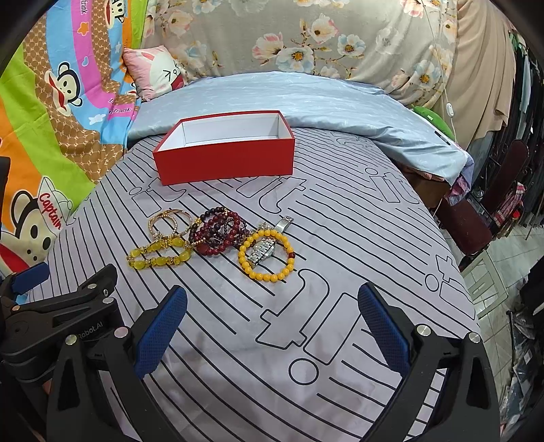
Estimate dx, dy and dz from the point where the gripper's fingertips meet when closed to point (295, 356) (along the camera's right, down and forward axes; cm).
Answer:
(1.9, 7.5, 3.1)

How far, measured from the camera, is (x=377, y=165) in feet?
1.266

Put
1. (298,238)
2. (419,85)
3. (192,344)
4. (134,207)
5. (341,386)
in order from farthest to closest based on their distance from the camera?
(419,85) > (134,207) > (298,238) > (192,344) > (341,386)

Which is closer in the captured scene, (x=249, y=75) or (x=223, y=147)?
(x=223, y=147)

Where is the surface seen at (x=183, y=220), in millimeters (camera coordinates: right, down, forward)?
(-125, -12, 275)

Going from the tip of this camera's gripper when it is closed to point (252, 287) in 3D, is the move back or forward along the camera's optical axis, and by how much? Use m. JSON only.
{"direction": "forward", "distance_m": 0.080}

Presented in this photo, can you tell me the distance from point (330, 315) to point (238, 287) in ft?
0.317

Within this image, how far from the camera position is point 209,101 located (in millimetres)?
614

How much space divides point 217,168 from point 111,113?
23.63 inches

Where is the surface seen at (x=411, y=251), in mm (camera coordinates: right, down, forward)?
(186, 31, 238)

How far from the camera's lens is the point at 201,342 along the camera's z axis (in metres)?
0.164

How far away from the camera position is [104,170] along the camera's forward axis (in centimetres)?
42.9

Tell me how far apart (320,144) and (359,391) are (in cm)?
45.5

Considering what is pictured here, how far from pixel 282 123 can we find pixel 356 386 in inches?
17.52

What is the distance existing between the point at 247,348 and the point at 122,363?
0.135 meters

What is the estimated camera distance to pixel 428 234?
25.9 centimetres

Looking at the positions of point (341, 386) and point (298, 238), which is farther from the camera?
point (298, 238)

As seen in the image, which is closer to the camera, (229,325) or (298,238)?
(229,325)

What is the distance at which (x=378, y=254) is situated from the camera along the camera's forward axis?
23.6 centimetres

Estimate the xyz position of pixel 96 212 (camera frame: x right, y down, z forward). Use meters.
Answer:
(-0.318, -0.029, 0.278)

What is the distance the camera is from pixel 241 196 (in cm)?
30.8

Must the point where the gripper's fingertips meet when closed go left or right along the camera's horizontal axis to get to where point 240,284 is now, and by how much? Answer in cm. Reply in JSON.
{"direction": "left", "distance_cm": 3.5}

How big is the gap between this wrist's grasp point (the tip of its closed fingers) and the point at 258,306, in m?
0.078

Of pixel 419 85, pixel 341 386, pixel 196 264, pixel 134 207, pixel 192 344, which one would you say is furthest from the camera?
pixel 419 85

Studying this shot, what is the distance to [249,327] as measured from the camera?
17.8 cm

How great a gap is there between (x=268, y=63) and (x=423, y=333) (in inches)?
53.70

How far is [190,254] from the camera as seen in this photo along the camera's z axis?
0.769ft
